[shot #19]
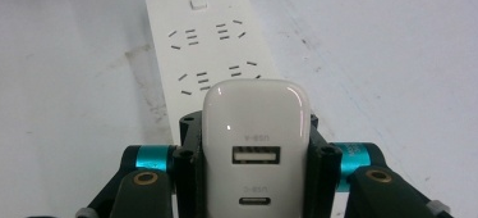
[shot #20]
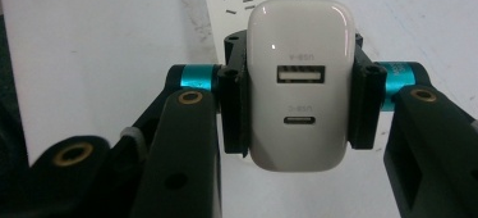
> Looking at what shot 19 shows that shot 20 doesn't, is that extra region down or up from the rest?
Up.
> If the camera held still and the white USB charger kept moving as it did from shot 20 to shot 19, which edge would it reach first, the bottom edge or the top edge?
The bottom edge.
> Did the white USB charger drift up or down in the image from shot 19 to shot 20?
Up.
